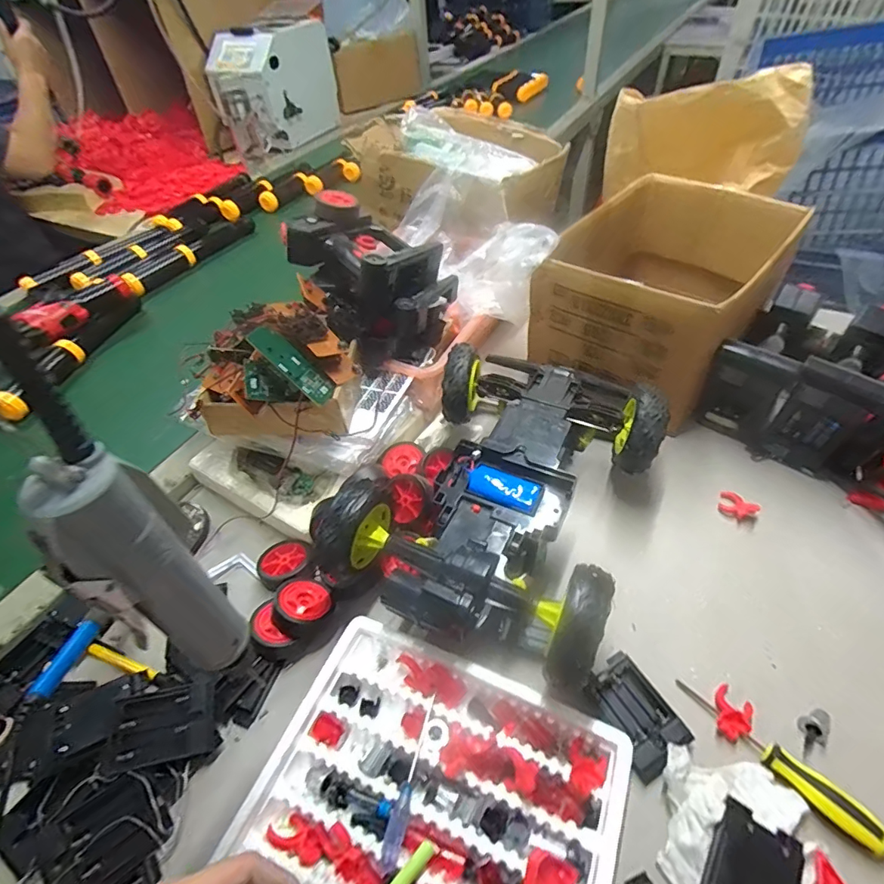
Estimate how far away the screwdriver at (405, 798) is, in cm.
37.4
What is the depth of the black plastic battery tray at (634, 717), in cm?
41.3
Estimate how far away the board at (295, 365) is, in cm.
51.1
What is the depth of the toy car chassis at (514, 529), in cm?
51.3
